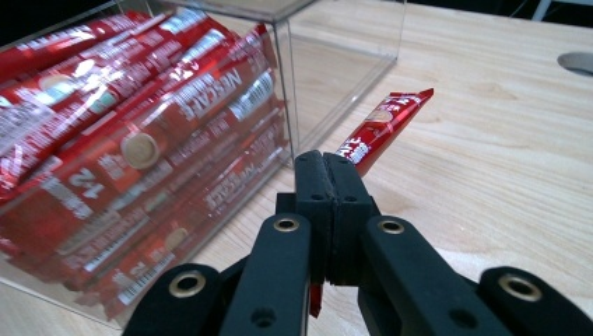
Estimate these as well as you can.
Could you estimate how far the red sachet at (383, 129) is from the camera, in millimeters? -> around 153 millimeters
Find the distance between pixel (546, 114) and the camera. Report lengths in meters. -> around 0.248 meters
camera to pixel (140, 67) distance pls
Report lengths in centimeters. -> around 14.7 centimeters
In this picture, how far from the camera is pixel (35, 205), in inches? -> around 4.1 inches
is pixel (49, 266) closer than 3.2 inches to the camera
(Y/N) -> N
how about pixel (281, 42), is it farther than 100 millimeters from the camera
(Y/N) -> Y
